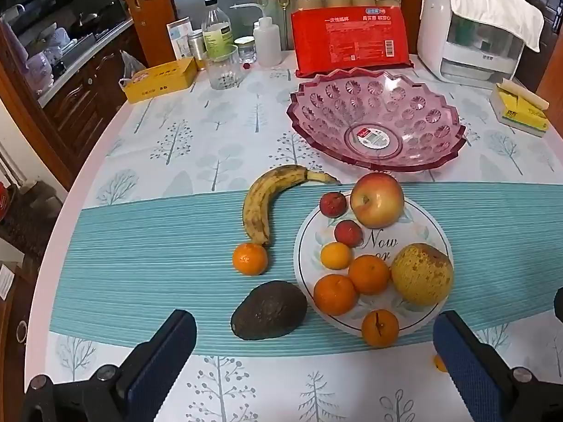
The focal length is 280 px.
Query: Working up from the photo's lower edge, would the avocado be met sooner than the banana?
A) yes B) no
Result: A
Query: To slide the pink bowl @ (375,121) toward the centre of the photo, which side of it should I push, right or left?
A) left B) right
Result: B
